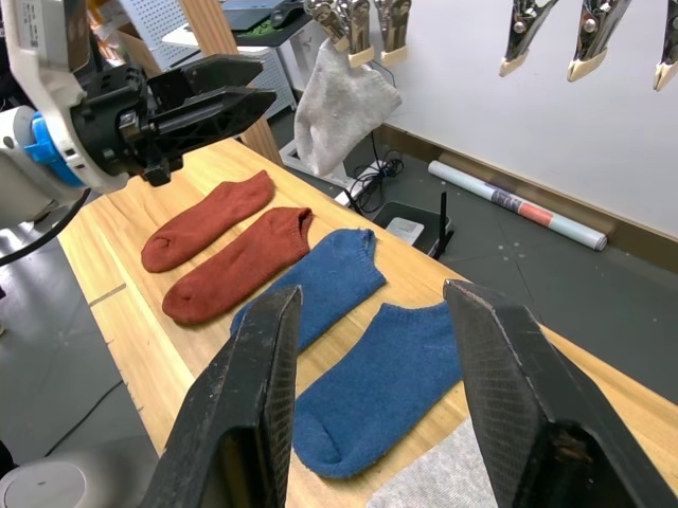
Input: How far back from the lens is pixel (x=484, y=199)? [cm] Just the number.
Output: 129.3
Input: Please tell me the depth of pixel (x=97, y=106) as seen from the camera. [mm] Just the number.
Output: 238
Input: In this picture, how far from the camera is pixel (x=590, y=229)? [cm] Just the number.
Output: 109.3
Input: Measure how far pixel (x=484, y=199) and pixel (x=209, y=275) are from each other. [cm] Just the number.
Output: 104.2
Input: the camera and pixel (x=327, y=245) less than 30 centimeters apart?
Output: nope
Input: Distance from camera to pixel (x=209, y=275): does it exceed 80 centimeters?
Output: nope
